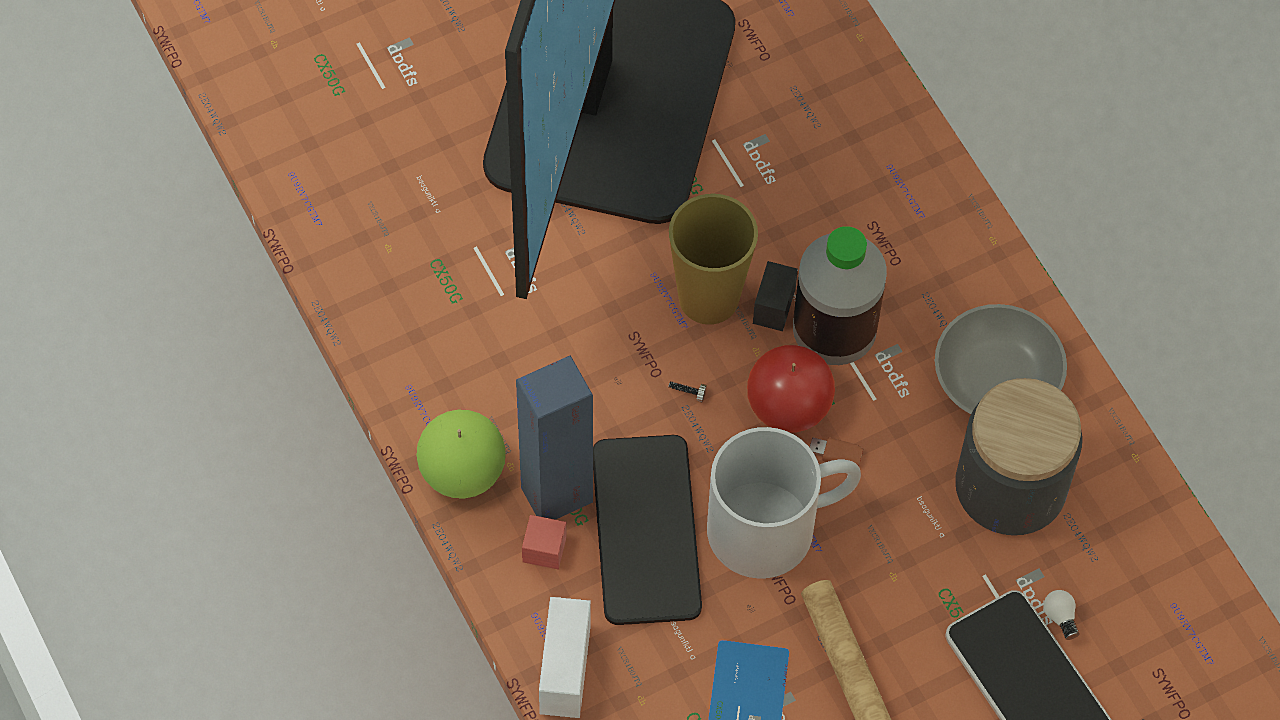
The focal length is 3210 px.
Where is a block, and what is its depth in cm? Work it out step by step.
Position in the image: (544, 542)
Opposite edges: (539, 565), (548, 518)
Size in the image = √((548 − 539)² + (565 − 518)²) = 48 px
True size ≈ 3.6 cm
Distance from the camera = focal length × true size / size in the image = 3210 × 3.6 / 48 = 240.8 cm
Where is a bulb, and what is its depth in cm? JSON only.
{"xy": [1062, 612], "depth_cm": 242.0}
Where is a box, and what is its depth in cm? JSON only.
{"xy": [565, 657], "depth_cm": 236.8}
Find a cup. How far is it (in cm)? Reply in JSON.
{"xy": [711, 255], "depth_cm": 254.6}
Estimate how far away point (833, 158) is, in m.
2.620
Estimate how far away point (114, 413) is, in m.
3.200
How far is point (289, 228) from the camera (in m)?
2.584
